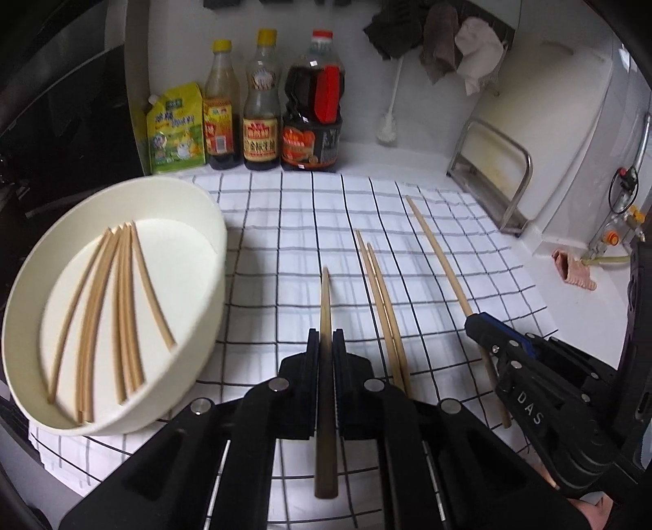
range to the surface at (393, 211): 36 cm
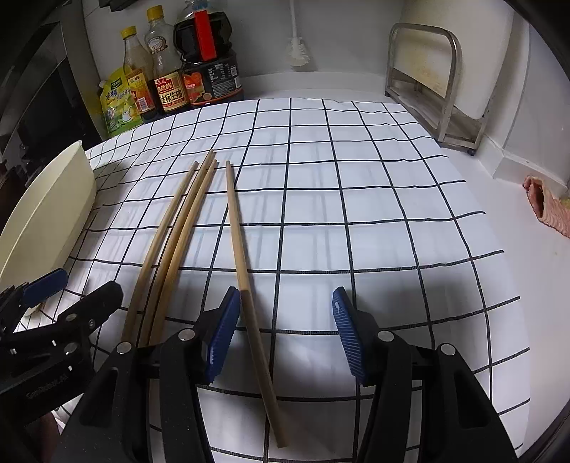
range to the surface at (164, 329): 12 cm
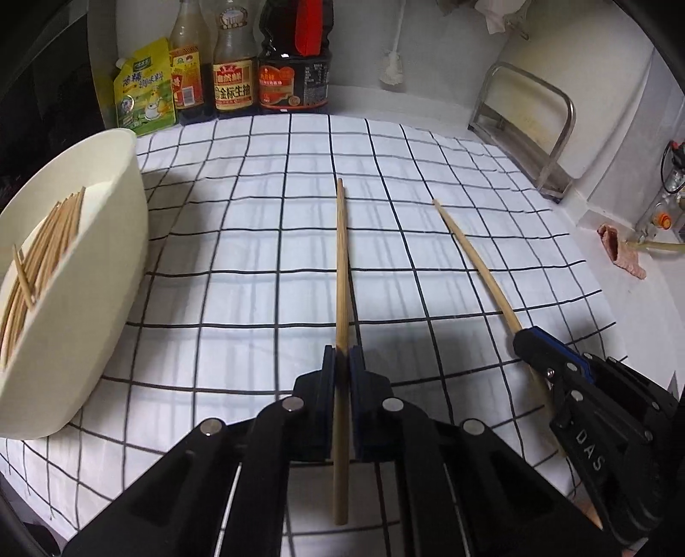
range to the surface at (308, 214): 20 cm
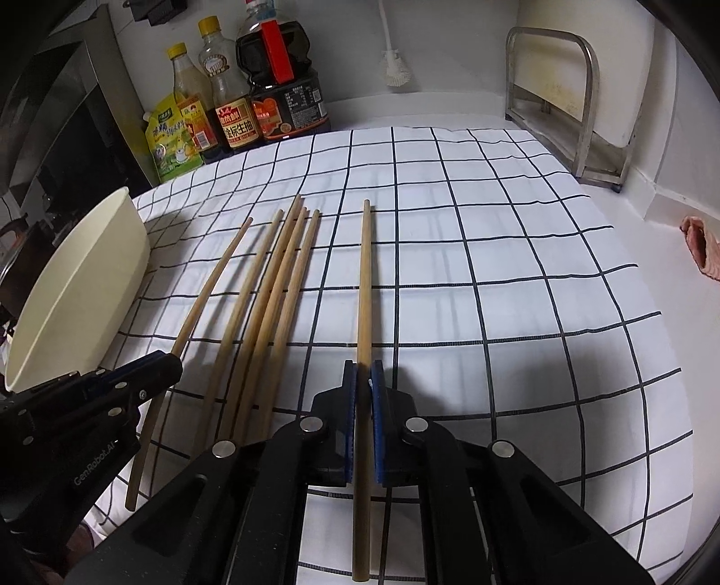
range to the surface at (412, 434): 7 cm
